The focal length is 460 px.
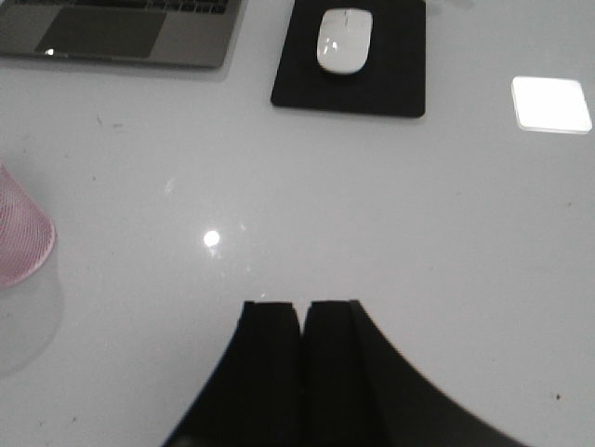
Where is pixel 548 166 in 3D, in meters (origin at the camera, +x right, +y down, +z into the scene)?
(0.243, -0.045, 0.441)

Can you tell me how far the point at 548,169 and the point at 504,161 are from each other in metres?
0.040

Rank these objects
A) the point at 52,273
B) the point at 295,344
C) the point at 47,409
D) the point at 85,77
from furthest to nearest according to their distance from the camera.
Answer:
the point at 85,77 > the point at 52,273 > the point at 47,409 > the point at 295,344

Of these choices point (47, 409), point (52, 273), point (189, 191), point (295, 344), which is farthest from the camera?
point (189, 191)

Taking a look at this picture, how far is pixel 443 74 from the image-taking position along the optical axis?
517 mm

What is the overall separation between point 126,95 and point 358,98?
255 mm

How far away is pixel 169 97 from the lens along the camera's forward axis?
0.507m

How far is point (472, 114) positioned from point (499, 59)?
0.099 metres

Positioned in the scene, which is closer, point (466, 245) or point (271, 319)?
point (271, 319)

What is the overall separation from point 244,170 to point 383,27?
270 millimetres

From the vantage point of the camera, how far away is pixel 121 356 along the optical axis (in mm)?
349

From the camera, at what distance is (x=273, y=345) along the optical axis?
96 mm

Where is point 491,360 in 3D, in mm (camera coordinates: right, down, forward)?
(145, 109, 341)

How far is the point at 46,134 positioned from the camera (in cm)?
48.0

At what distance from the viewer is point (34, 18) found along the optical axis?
57.5 centimetres

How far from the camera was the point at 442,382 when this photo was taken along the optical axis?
1.095 ft

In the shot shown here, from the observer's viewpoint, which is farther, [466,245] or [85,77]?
[85,77]

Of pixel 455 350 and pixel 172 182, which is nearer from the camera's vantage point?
pixel 455 350

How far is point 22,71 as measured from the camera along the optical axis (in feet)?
1.757

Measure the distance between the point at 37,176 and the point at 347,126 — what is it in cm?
31.1

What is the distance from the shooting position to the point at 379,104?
490mm

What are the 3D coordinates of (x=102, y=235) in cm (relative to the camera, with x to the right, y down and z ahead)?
(-17.1, 2.0, 41.0)

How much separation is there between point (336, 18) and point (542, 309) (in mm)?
380
